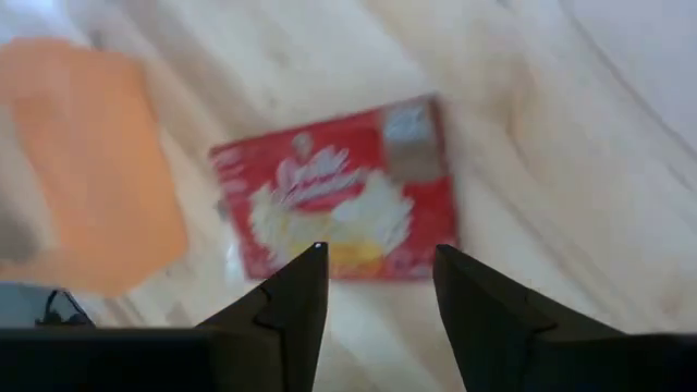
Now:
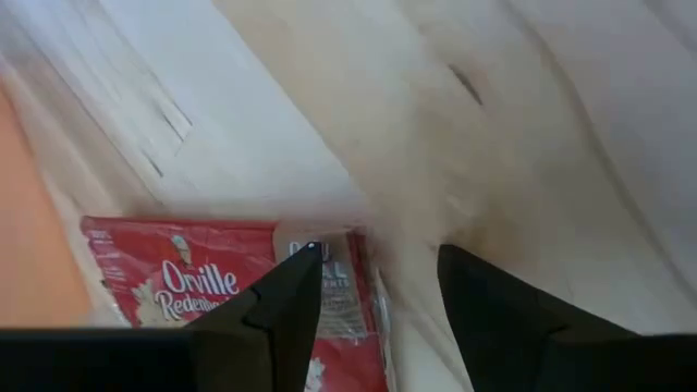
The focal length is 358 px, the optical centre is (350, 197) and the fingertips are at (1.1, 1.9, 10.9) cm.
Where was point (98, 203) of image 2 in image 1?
[207, 137]
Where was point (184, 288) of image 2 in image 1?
[296, 182]
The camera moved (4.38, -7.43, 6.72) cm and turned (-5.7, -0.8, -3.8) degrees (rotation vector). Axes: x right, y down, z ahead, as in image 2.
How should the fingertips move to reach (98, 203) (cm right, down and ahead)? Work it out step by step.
In image 1: (207, 137)
Lens distortion: small
With the camera's turn undone = (207, 137) rotated by (5.7, 0.8, 3.8) degrees = (215, 91)
Disparity in x = 215 - 98 = 117 px
Pixels from centre = 215 - 350 = -135 px
Depth = (focal length * move right - pixels from centre * move ahead) / disparity = (358 * 4.38 - (-135) * 6.72) / 117 = (1568.04 - (-907.2)) / 117 = 2475.24 / 117 = 21.2 cm
Right of the camera ≈ -15.1 cm
Down from the camera ≈ 0.3 cm
Offset = (right, down, depth) - fingertips = (-15.1, 0.3, 21.2) - (1.1, 1.9, 10.9) = (-16.2, -1.6, 10.3) cm
Between the fingers? no
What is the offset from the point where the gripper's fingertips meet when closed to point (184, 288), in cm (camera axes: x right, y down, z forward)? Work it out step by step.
In image 1: (296, 182)
Lens distortion: small
With the camera's turn undone = (296, 182) rotated by (5.7, 0.8, 3.8) degrees = (303, 143)
Disparity in y = 143 - 288 = -145 px
Pixels from centre = 143 - 197 = -54 px
Depth = (focal length * move down - pixels from centre * move ahead) / disparity = (358 * (-7.43) - (-54) * 6.72) / (-145) = (-2659.94 - (-362.88)) / (-145) = -2297.06 / (-145) = 15.8 cm
Right of the camera = (x - centre x) * depth / focal length = (184 - 350) * 15.8 / 358 = -7.3 cm
Down from the camera = (y - centre y) * depth / focal length = (288 - 197) * 15.8 / 358 = 4.0 cm
Offset = (right, down, depth) - fingertips = (-7.3, 4.0, 15.8) - (1.1, 1.9, 10.9) = (-8.4, 2.1, 4.9) cm
Between the fingers? no
